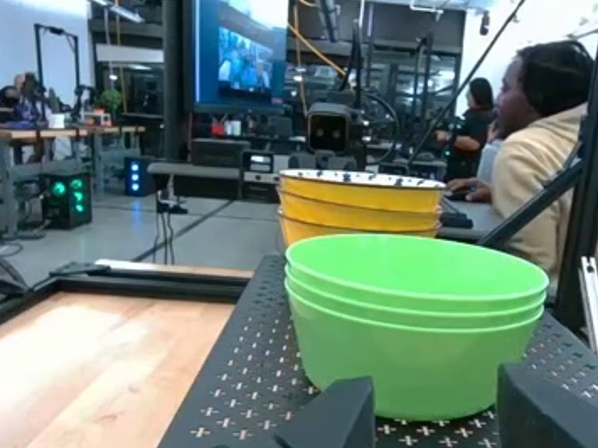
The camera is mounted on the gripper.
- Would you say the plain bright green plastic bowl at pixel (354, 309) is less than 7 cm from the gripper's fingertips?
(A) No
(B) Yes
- A
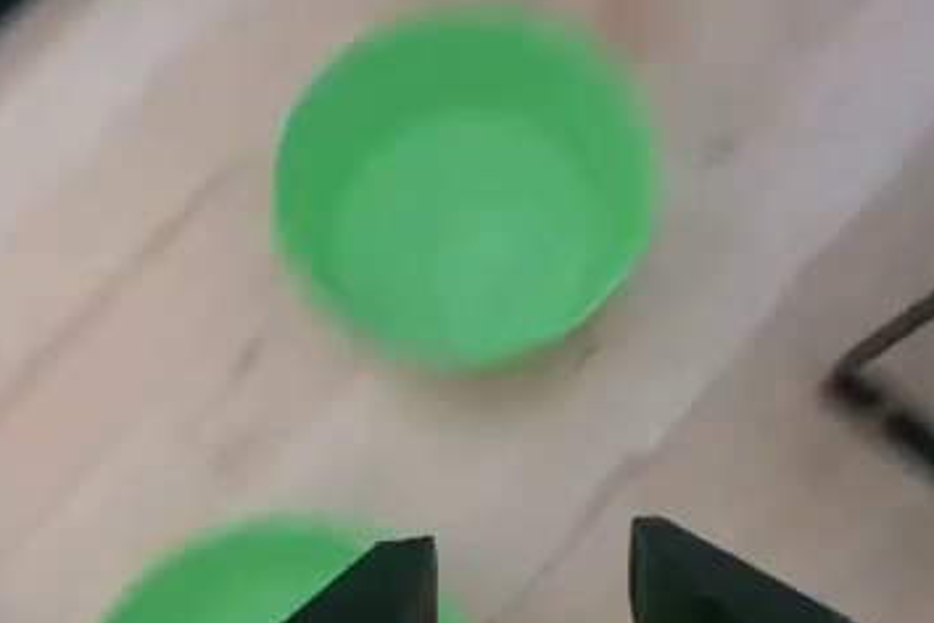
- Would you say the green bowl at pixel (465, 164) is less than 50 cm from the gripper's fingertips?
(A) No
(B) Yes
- B
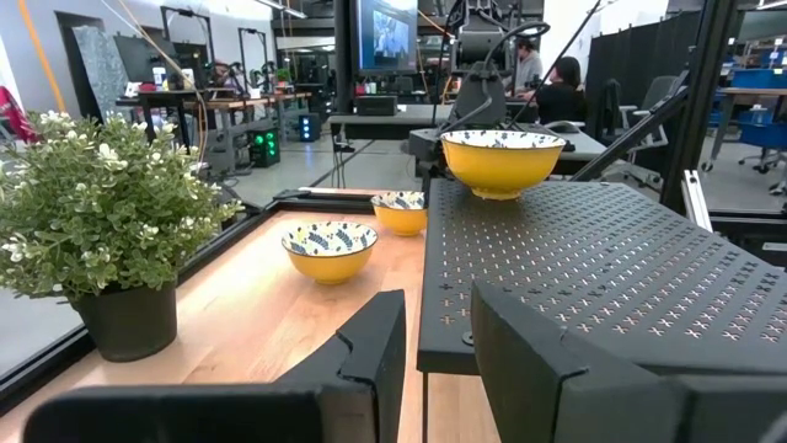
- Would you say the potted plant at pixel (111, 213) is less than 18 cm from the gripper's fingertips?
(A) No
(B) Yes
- A
